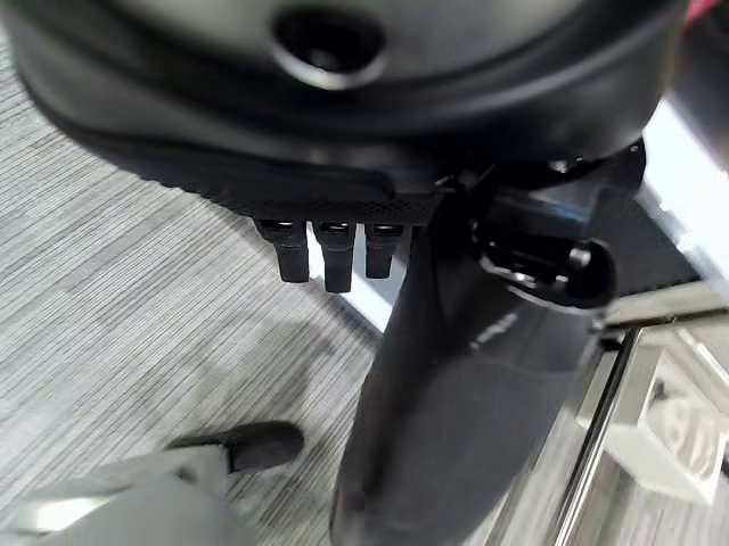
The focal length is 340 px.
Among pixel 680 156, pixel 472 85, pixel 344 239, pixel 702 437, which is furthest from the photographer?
pixel 702 437

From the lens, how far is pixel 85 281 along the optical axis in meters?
0.50

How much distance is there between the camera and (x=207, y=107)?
0.05m

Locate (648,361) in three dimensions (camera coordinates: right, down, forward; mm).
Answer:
(532, 150, 685)

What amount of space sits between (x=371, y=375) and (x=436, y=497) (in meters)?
0.03

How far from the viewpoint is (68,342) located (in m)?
0.48

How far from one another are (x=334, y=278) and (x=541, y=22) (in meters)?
0.15

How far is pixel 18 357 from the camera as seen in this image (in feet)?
1.48

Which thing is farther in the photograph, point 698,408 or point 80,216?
point 698,408

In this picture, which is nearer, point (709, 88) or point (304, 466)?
point (709, 88)

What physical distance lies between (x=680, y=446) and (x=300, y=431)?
685 millimetres

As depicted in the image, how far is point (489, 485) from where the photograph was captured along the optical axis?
6.6cm

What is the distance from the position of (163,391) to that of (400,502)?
1.771 feet

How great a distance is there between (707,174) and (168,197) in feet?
2.13

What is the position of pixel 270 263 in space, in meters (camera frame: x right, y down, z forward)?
(-0.191, -0.039, 0.595)

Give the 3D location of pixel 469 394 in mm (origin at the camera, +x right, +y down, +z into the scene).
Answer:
(16, 20, 62)

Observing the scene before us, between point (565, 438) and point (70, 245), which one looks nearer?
point (70, 245)

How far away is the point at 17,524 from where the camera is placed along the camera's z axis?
19.3 centimetres

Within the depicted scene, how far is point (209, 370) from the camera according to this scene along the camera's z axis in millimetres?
525

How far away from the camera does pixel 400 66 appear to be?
43mm

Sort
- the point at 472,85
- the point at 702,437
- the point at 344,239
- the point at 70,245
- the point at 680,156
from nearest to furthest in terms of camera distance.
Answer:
the point at 472,85 → the point at 344,239 → the point at 680,156 → the point at 70,245 → the point at 702,437

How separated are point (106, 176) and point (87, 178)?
0.99 inches

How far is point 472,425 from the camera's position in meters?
0.06
